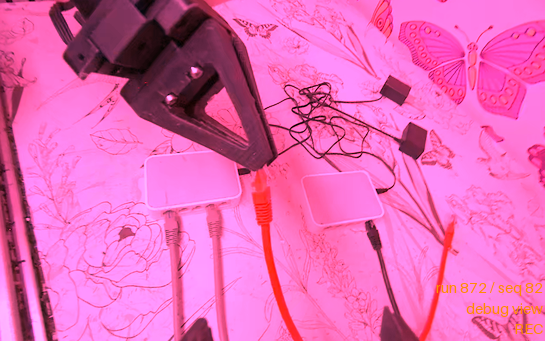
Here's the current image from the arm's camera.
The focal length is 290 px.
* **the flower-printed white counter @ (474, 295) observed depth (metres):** 0.358
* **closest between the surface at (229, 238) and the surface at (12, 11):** surface at (229, 238)
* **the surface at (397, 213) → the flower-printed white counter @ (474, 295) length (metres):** 0.133
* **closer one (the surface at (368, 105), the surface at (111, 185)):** surface at (111, 185)
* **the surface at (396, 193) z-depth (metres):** 0.426
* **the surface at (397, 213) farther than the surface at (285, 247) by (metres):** 0.056
